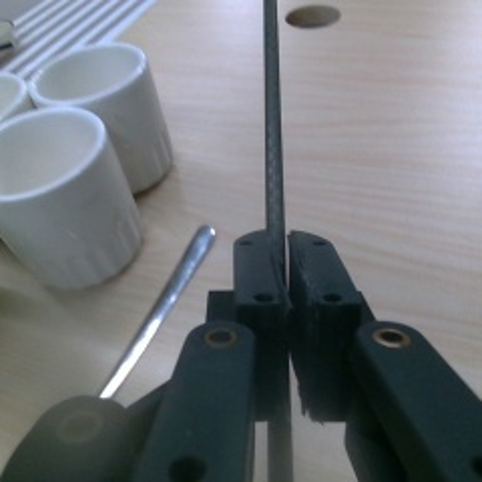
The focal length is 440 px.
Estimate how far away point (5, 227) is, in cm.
18.5
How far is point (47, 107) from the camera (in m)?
0.214
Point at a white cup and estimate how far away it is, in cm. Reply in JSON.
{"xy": [97, 79], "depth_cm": 25.6}
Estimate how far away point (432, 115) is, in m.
0.279
